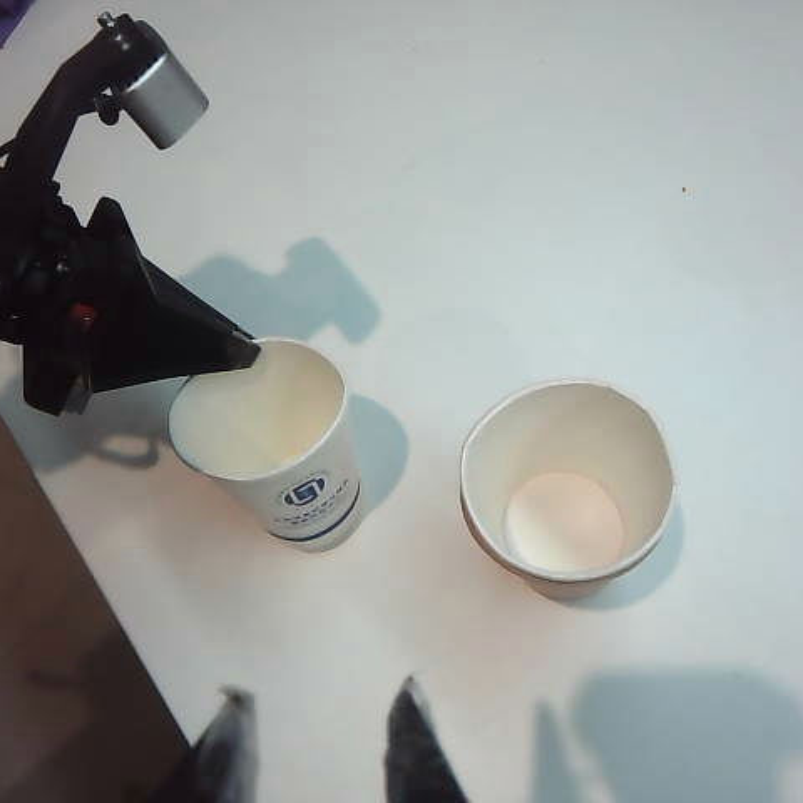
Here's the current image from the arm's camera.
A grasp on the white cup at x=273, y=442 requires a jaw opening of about 0.09 m.
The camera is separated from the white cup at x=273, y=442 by 0.36 m.
